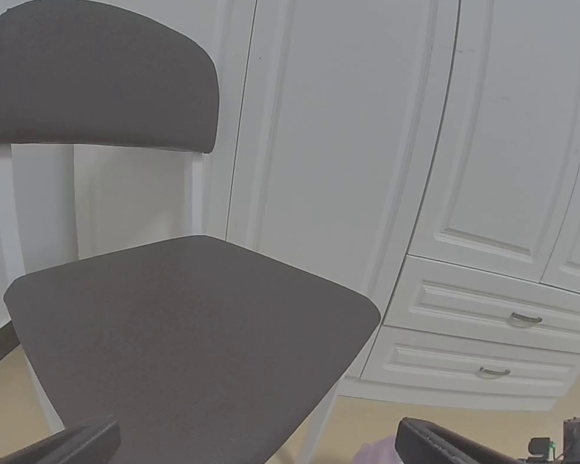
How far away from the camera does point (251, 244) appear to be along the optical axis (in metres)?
0.676

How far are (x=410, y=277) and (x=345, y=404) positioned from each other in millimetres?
401

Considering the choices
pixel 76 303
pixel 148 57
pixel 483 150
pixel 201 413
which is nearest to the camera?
pixel 201 413

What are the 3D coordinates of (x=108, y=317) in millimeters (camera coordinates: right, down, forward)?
(-181, 83, 266)

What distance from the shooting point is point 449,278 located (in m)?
0.680

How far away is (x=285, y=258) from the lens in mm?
684

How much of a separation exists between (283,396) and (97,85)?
0.433 meters

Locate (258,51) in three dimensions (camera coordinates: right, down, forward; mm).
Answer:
(-54, -358, 566)

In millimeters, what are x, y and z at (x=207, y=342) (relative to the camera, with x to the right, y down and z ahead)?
(-76, 103, 267)

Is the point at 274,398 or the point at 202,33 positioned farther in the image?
the point at 202,33

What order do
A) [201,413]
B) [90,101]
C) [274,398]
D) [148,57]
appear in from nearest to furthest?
[201,413], [274,398], [90,101], [148,57]

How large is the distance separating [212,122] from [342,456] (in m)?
0.770

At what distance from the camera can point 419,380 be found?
0.774 meters

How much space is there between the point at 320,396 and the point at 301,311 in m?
0.124

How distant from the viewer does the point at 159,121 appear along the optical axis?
446 millimetres

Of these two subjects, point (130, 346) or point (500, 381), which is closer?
point (130, 346)

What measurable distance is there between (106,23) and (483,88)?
687 mm

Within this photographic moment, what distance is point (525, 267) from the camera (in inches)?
26.35

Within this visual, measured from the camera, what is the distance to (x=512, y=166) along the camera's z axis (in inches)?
24.05

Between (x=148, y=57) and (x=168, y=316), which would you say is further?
(x=148, y=57)

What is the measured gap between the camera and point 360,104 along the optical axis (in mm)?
590

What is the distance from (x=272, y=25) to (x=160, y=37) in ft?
0.765

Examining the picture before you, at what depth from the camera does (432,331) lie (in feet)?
2.370
